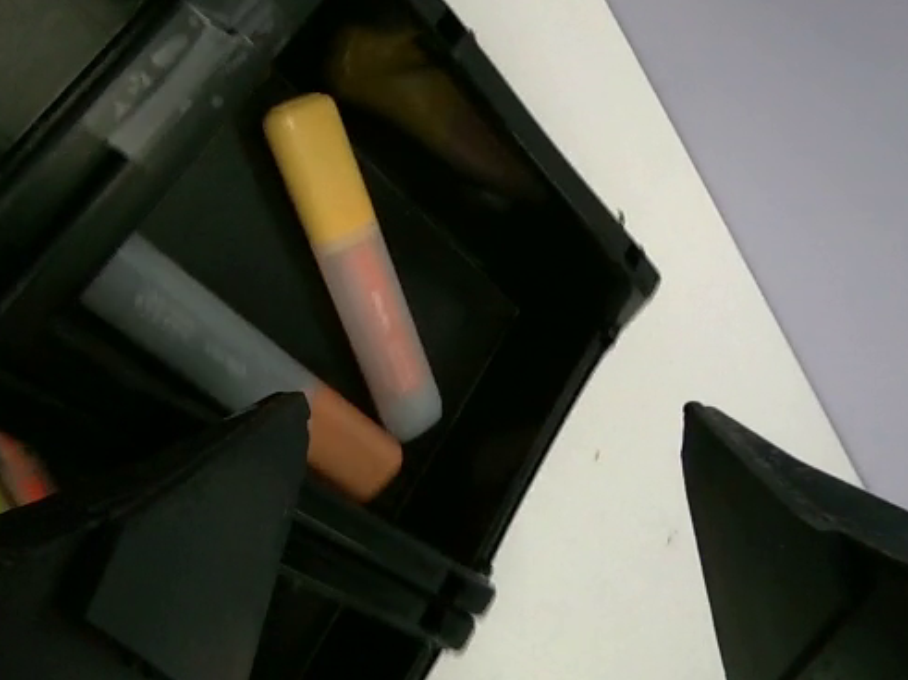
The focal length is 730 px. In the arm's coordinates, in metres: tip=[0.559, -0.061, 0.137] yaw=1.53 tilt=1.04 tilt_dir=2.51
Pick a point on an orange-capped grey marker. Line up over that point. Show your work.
Orange-capped grey marker: pixel (235, 357)
Going straight down, the gripper lands at: (289, 372)
Error right in the image: about -0.018 m
Error up in the image: about 0.006 m
Image right, in the arm's axes = (cos(yaw), sin(yaw)) = (cos(1.53), sin(1.53)) = (0.041, 0.999)
Image up, in the arm's axes = (-sin(yaw), cos(yaw)) = (-0.999, 0.041)
Move = error right * image right + error up * image up = -0.018 * (0.041, 0.999) + 0.006 * (-0.999, 0.041) = (-0.007, -0.018) m
New position = tip + move = (0.559, -0.061) + (-0.007, -0.018) = (0.552, -0.079) m
Length of the move = sqrt((-0.007)^2 + (-0.018)^2) = 0.019 m
Already lined up (within 0.02 m)? 0.019 < 0.02, so yes
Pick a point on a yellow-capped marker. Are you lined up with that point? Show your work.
Yellow-capped marker: pixel (359, 285)
Going straight down, the gripper lands at: (289, 372)
Error right in the image: about 0.025 m
Error up in the image: about 0.025 m
Image right, in the arm's axes = (cos(yaw), sin(yaw)) = (cos(1.53), sin(1.53)) = (0.041, 0.999)
Image up, in the arm's axes = (-sin(yaw), cos(yaw)) = (-0.999, 0.041)
Move = error right * image right + error up * image up = 0.025 * (0.041, 0.999) + 0.025 * (-0.999, 0.041) = (-0.024, 0.026) m
New position = tip + move = (0.559, -0.061) + (-0.024, 0.026) = (0.535, -0.035) m
Length of the move = sqrt((-0.024)^2 + 0.026^2) = 0.035 m
Lined up (within 0.02 m)? 0.035 >= 0.02, so no
